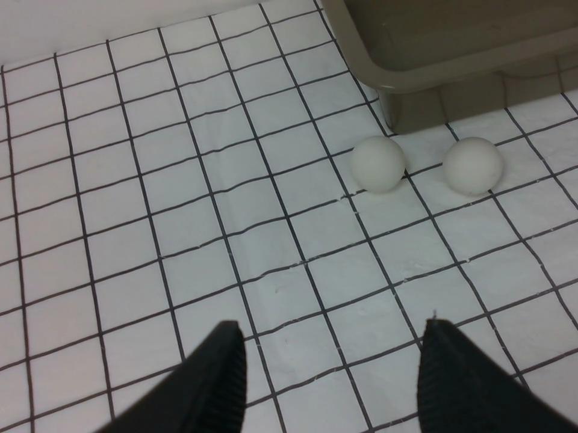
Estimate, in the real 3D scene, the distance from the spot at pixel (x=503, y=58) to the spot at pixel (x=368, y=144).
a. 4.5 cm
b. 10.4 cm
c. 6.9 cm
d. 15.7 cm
b
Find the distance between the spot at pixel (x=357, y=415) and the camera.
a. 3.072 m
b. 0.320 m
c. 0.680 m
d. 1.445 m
b
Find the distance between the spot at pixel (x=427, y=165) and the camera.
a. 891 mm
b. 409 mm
b
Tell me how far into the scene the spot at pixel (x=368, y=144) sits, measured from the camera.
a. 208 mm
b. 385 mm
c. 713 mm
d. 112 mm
b
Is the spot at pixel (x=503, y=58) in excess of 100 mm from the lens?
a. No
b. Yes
b
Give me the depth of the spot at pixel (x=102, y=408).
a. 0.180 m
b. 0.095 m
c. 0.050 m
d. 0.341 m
d
